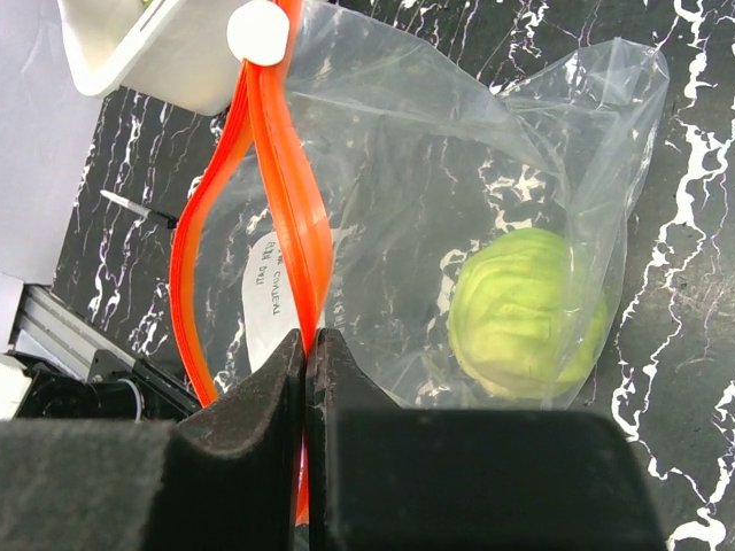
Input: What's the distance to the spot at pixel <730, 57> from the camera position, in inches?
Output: Approx. 12.4 in.
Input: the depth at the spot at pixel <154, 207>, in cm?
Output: Approx. 58.4 cm.
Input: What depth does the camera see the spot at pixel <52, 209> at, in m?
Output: Approx. 0.700 m.
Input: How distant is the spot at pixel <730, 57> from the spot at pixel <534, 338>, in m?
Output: Approx. 0.207 m.
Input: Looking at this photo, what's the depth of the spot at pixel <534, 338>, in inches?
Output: Approx. 12.4 in.
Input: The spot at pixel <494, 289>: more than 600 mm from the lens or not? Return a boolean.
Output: False
